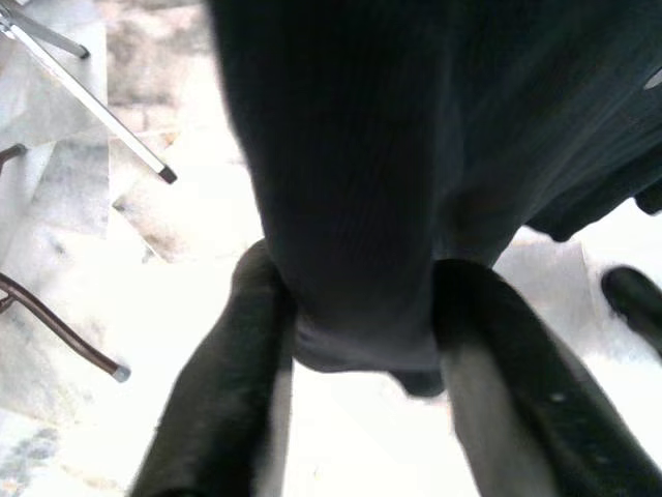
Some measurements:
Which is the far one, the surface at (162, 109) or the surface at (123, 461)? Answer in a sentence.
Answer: The surface at (162, 109) is deeper.
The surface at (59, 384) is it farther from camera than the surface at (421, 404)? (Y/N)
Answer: Y
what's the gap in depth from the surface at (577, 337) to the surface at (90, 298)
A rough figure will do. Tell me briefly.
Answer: Something like 201 mm.
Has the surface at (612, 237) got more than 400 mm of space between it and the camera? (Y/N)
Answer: Y
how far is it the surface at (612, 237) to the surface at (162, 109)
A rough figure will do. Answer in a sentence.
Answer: I'd say 947 mm.
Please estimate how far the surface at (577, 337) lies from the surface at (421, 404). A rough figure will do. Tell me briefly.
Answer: Around 270 mm, point to point.
